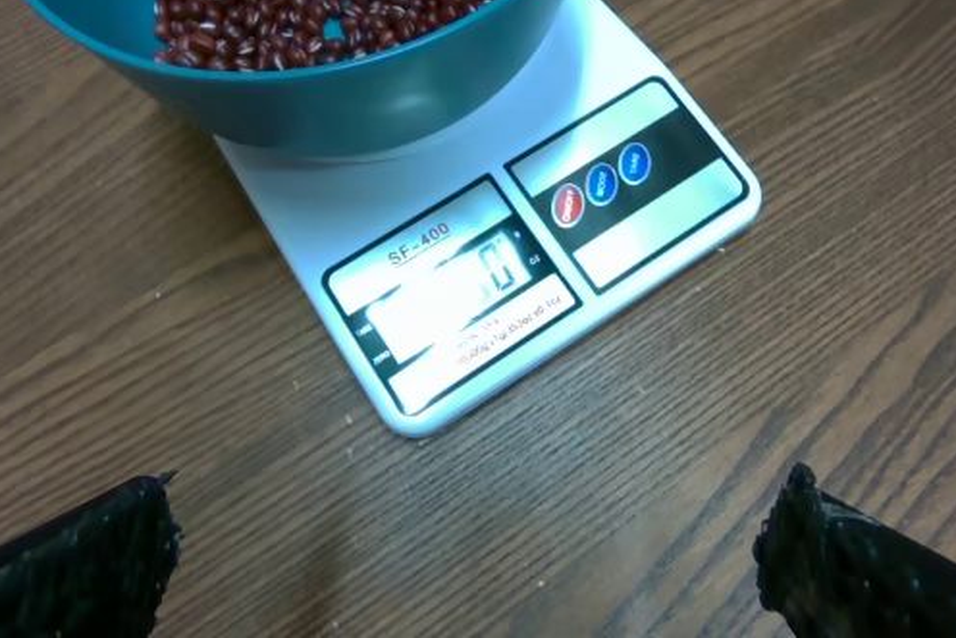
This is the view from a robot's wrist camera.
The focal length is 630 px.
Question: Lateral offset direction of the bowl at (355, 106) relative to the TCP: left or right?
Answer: Left.

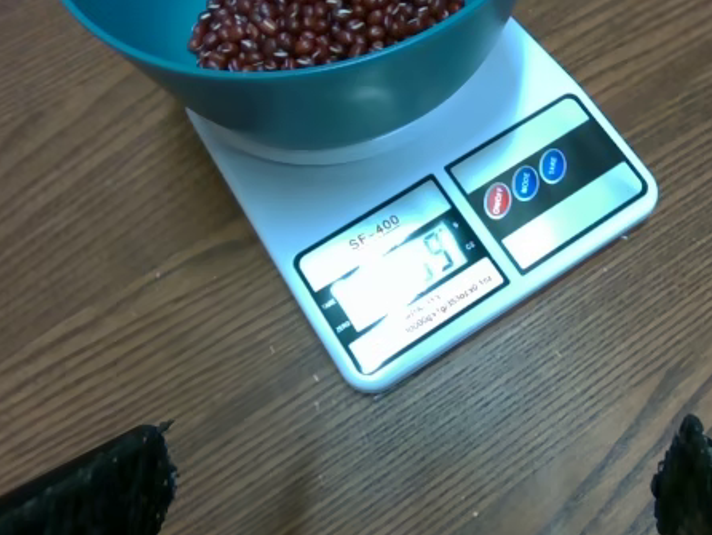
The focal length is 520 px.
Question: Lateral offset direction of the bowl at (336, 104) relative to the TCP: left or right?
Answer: Left.

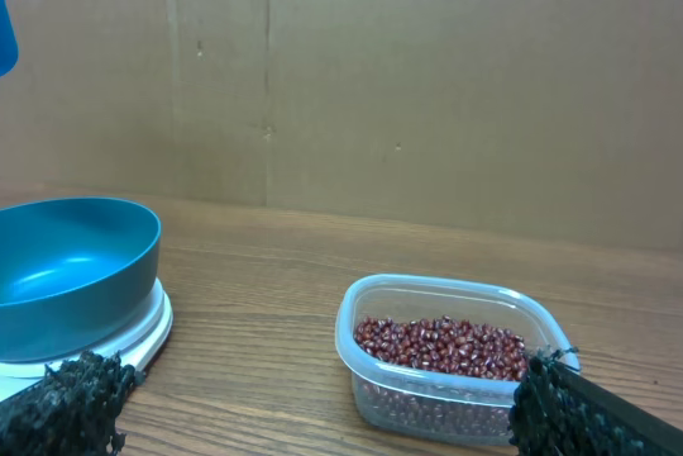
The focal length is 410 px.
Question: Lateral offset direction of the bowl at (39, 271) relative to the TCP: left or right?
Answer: Left.

